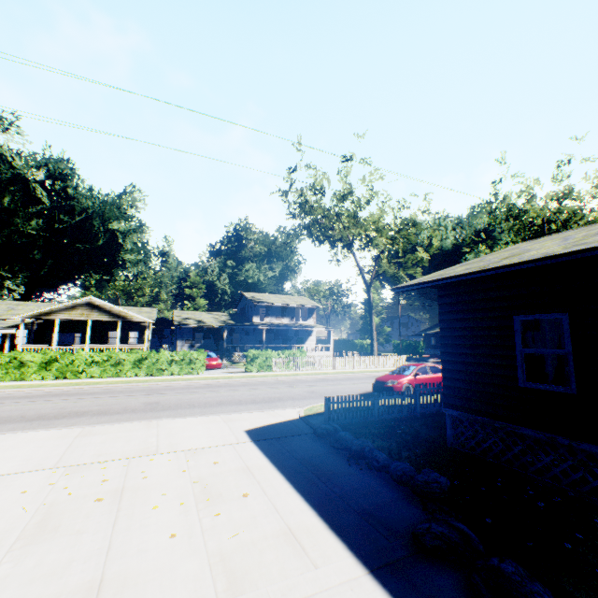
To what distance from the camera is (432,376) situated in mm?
15719

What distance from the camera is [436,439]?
350 inches

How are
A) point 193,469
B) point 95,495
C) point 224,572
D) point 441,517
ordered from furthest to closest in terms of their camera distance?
point 193,469
point 95,495
point 441,517
point 224,572

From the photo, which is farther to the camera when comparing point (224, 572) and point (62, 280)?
point (62, 280)

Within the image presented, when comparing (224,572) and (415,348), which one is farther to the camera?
(415,348)

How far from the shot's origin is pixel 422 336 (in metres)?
71.2

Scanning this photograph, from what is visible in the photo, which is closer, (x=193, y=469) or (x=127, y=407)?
(x=193, y=469)

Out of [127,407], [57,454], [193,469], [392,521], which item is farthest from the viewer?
[127,407]

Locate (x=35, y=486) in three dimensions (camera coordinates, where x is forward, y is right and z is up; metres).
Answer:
(5.93, -5.21, -3.71)

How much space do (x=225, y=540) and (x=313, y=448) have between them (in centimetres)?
409

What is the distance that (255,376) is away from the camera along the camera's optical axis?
2258 centimetres

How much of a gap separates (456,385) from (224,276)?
5602 cm

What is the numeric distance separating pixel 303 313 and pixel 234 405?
1520 inches

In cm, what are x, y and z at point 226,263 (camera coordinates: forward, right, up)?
(6331, -1533, 762)

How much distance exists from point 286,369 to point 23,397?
16.8 meters

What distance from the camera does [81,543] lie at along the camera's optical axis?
4.32 meters

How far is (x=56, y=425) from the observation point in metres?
9.81

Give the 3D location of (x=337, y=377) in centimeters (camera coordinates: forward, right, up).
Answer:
(2297, 298, -607)

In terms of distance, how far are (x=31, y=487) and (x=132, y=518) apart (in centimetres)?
270

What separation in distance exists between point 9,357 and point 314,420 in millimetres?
20141

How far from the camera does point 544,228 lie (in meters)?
22.2

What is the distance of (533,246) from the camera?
8.48 m

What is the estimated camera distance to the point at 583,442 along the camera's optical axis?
5699 mm
